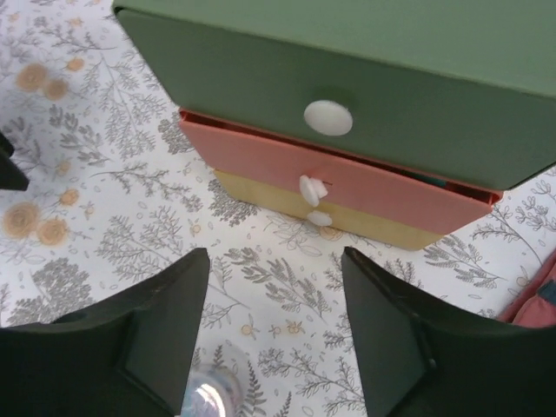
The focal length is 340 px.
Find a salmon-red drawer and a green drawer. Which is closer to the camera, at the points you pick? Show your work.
Salmon-red drawer: at (267, 158), depth: about 21.5 cm
Green drawer: at (445, 84), depth: about 11.6 cm
Depths: 11.6 < 21.5
Answer: green drawer
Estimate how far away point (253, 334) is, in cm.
30.3
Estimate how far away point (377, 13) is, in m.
0.122
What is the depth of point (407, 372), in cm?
7.6
